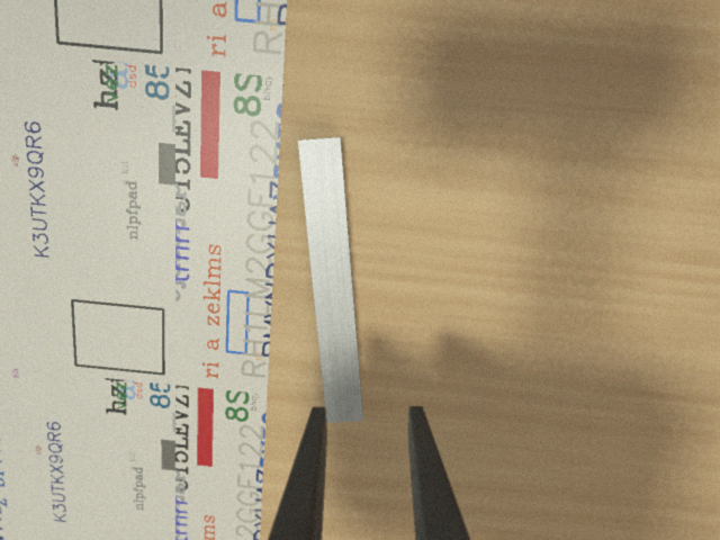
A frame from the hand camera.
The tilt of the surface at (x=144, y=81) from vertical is 90 degrees.
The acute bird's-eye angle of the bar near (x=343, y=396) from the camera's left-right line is 86 degrees.
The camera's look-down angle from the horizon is 74 degrees.
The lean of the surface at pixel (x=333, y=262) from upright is 90 degrees.
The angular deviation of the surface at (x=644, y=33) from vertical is 90 degrees.
